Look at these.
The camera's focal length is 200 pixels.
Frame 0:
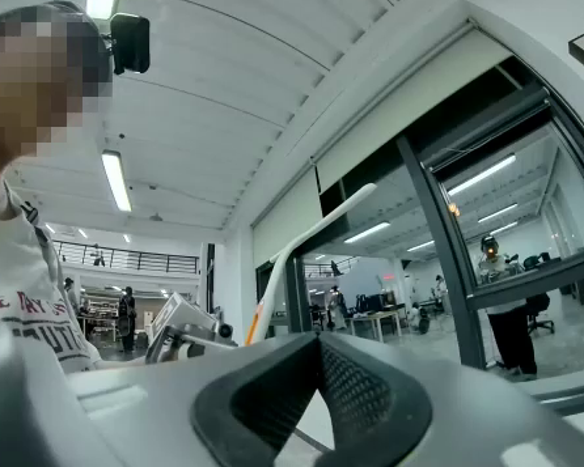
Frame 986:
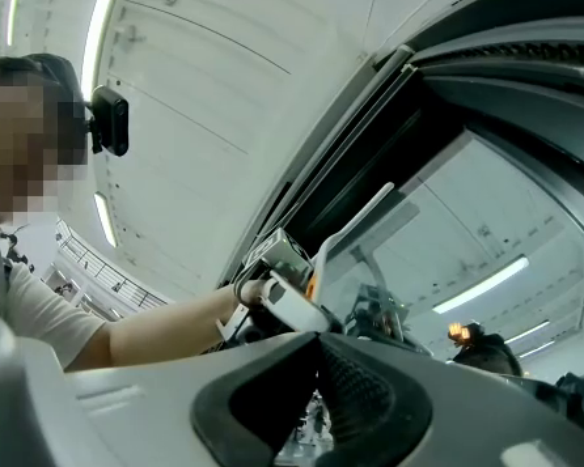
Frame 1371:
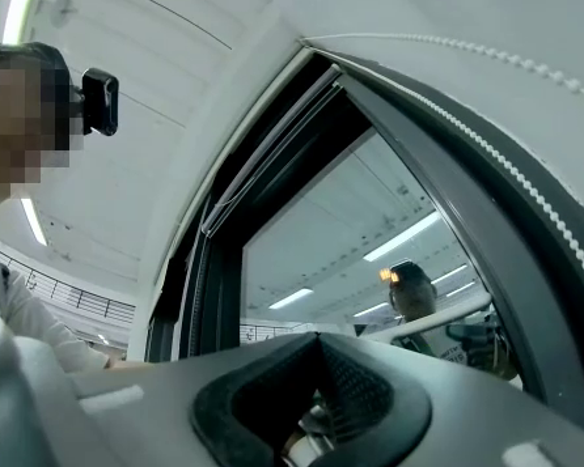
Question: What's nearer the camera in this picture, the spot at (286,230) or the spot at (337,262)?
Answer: The closer one is the spot at (286,230).

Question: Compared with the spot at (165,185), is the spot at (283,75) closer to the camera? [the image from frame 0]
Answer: yes

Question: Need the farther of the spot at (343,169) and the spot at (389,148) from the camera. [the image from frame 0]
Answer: Farther: the spot at (343,169)

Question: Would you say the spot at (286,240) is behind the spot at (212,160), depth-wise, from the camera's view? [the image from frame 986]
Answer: no

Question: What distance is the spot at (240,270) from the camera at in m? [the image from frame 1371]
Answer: It's roughly 0.91 m from the lens.

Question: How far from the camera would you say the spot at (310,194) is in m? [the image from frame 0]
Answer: Approximately 1.83 m.

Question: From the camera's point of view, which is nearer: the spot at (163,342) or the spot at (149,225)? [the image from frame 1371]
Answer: The spot at (163,342) is closest.

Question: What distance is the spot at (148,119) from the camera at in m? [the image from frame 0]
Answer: That's 1.59 m.

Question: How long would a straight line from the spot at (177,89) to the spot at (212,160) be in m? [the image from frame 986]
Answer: I get 0.70 m.

